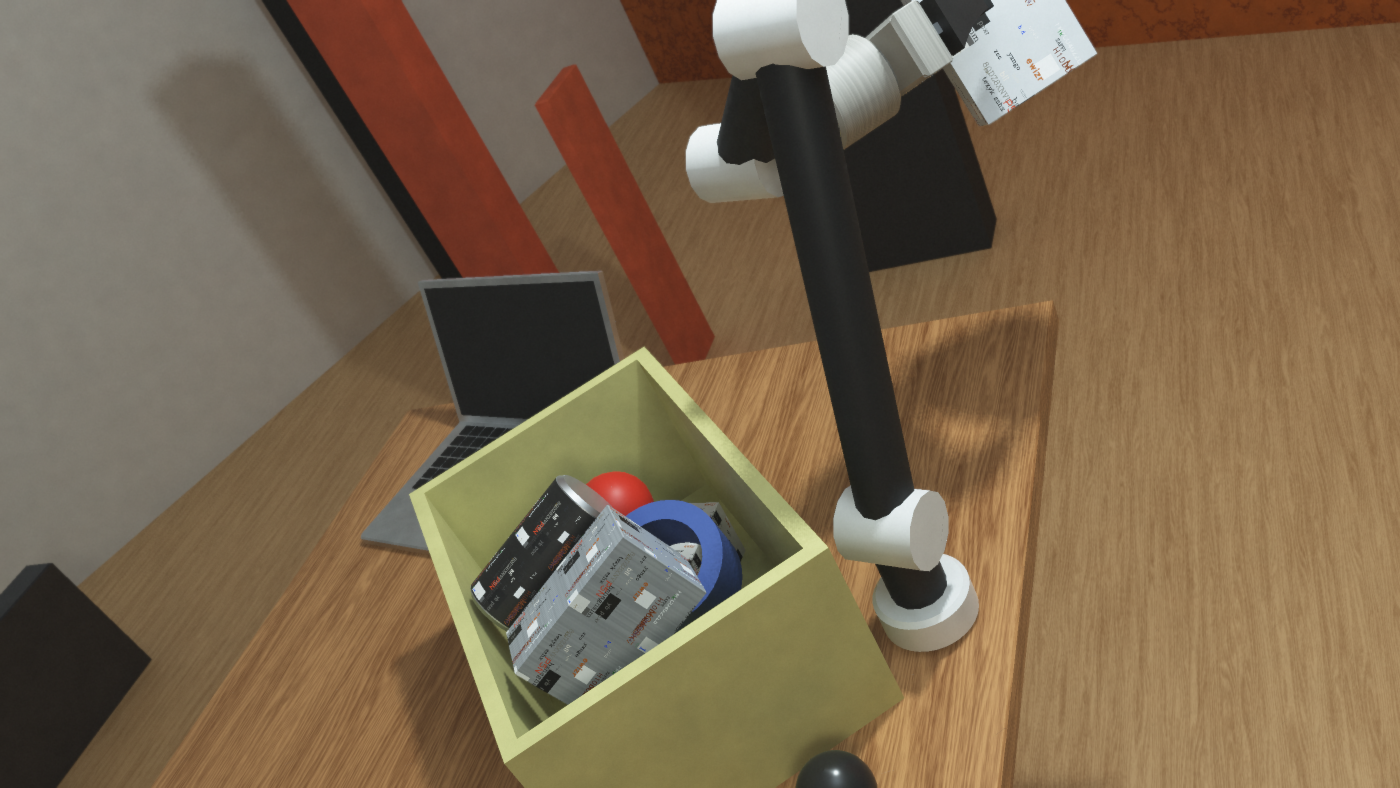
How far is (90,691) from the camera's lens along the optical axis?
2925 mm

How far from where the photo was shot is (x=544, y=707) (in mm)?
991

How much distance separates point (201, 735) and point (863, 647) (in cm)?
76.3

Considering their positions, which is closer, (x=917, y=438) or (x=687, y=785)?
(x=687, y=785)

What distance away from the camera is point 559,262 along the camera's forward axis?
3964mm

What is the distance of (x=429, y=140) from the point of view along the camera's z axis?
8.054 feet

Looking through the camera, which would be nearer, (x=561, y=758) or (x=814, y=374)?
(x=561, y=758)

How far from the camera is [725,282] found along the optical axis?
338.0 cm

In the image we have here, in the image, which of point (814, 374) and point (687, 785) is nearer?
point (687, 785)

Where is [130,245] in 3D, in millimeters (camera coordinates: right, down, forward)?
(-1730, -451, 3572)

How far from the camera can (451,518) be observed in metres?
1.108

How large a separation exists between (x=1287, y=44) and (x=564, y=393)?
8.594 feet

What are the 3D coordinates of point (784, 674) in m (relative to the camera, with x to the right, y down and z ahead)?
(0.060, 0.201, 0.841)

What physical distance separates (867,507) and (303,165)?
347.7cm

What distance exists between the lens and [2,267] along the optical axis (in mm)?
3341

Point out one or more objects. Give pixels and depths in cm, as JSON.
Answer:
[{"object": "box", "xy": [602, 608], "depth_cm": 83.9}]

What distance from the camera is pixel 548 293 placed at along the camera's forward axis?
1.312 meters

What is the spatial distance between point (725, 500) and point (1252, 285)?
5.764ft
